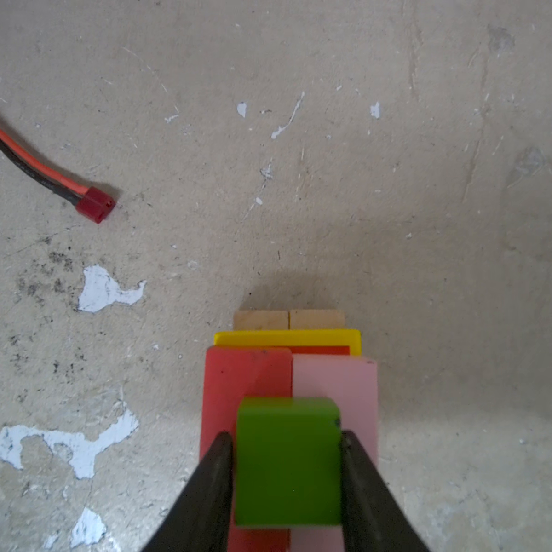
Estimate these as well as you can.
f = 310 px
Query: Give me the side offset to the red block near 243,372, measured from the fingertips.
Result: left: 12 mm
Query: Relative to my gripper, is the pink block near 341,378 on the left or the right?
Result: right
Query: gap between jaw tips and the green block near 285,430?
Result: 12 mm
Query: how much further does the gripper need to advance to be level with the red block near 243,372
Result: 18 mm
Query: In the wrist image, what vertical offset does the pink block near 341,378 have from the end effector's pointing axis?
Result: up: 11 mm
